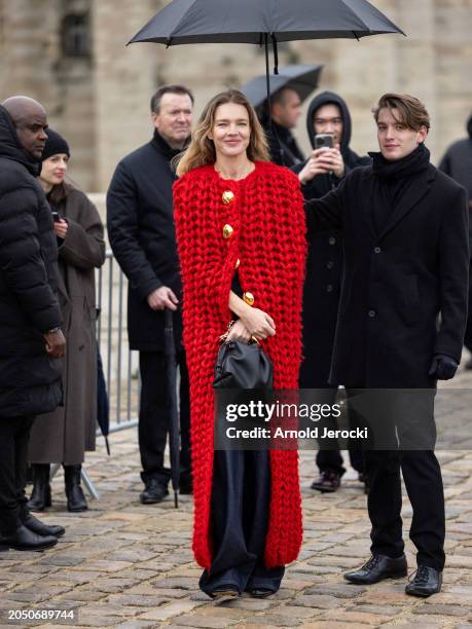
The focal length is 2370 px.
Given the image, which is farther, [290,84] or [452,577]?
[290,84]

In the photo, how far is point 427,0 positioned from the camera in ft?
105

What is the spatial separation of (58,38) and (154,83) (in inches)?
134

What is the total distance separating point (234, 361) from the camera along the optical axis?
9.62m

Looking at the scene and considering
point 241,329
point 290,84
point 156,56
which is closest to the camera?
point 241,329

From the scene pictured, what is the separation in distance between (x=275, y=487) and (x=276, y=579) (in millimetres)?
433

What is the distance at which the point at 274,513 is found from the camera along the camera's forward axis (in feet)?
32.1

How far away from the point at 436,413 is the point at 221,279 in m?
7.70

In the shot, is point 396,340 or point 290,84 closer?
point 396,340

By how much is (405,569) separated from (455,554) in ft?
2.06

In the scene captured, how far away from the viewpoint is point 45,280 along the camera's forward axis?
11.0 m

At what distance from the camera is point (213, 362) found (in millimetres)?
9804

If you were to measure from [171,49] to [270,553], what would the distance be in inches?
904

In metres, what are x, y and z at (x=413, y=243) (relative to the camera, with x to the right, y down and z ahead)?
(0.74, -0.30, 9.87)

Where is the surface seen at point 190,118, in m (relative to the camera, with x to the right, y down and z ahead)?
(-0.25, -1.10, 13.36)

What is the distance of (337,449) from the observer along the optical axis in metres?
13.2

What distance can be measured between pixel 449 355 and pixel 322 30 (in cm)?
175

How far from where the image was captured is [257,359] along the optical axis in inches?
380

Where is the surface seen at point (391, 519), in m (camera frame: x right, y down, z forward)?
(0.67, 0.88, 10.19)

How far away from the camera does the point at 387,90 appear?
31551mm

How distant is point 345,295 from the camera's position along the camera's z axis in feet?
33.6

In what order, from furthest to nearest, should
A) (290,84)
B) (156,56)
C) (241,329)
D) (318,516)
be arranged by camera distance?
(156,56) → (290,84) → (318,516) → (241,329)

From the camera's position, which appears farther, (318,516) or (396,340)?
(318,516)
